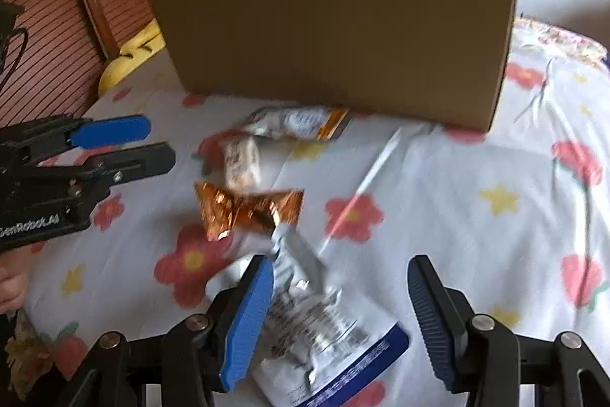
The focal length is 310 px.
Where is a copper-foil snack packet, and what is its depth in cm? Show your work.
Pixel: (226, 210)
Opposite edges: (200, 210), (297, 219)
Size in the image = sqrt((297 - 200)^2 + (219 - 210)^2) = 97 px
True size ≈ 5.2 cm
Depth = focal length * true size / size in the image = 310 * 5.2 / 97 = 16.6 cm
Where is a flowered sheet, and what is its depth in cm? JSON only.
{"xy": [549, 215], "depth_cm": 14.8}
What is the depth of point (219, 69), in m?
0.237
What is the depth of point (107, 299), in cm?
14.1
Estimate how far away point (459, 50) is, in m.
0.156
